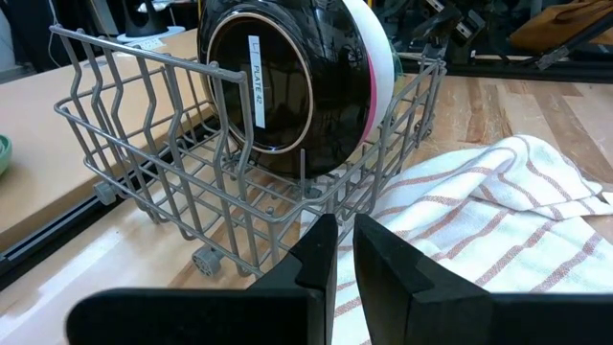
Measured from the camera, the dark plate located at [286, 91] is 28.7 centimeters away.
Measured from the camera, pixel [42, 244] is 31.2 centimeters away.
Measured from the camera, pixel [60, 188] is 41.0 centimeters away.
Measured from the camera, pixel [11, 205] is 38.7 centimeters away.
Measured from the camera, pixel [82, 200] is 40.1 centimeters away.
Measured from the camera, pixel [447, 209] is 29.2 centimeters away.
